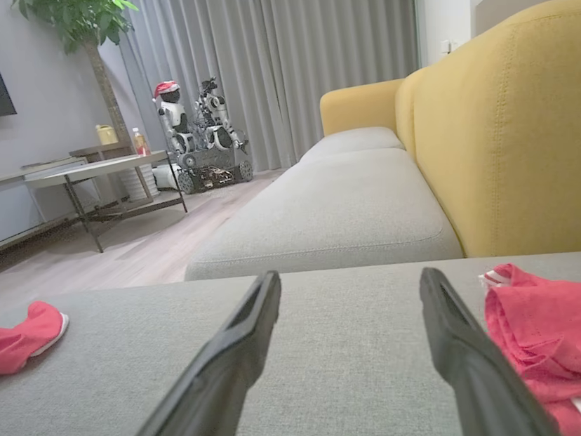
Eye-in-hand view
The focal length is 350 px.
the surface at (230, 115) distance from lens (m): 3.90
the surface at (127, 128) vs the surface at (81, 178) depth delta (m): 1.66
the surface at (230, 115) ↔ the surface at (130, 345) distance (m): 3.75
